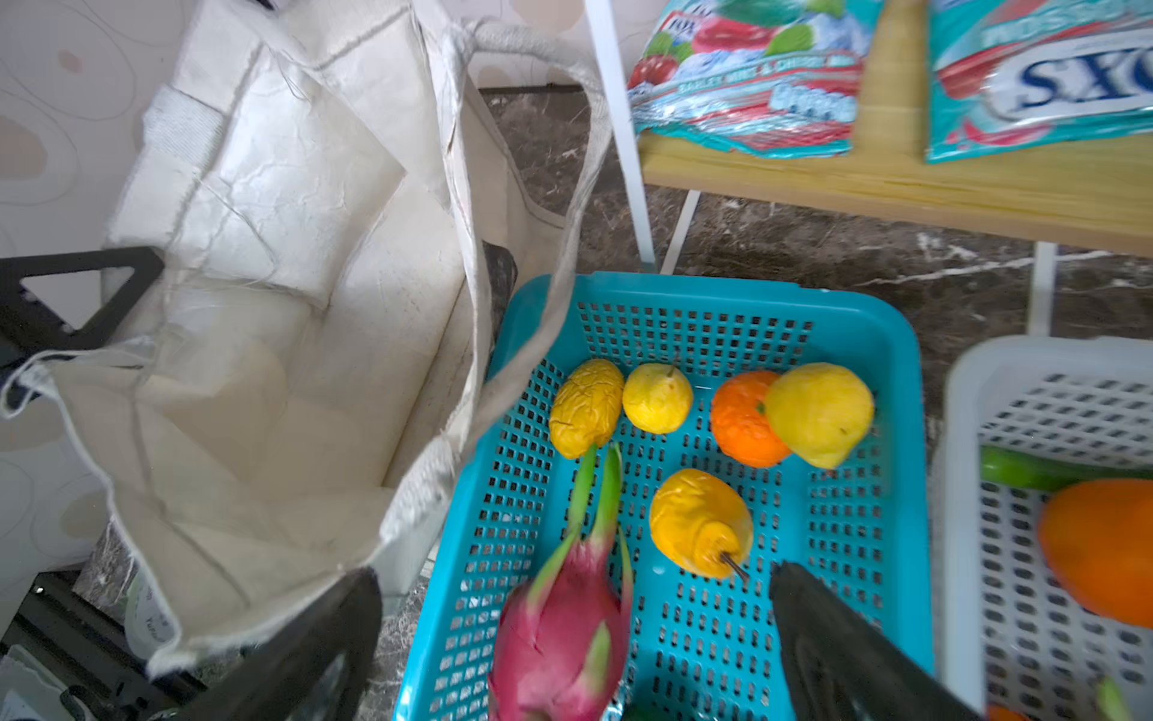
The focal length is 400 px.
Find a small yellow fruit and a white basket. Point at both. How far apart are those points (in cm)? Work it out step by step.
Small yellow fruit: at (658, 389), depth ≈ 30.3 cm
White basket: at (1042, 396), depth ≈ 23.2 cm
Gap across the image ≈ 20.8 cm
Depth gap = 30.3 - 23.2 = 7.1 cm
Total distance = sqrt(gap across the image^2 + depth gap^2) = sqrt(20.8^2 + 7.1^2) = 22.0 cm
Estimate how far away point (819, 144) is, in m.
0.207
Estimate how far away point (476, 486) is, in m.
0.270
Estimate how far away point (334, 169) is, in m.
0.320
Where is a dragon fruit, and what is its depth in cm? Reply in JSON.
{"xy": [562, 634], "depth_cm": 24.3}
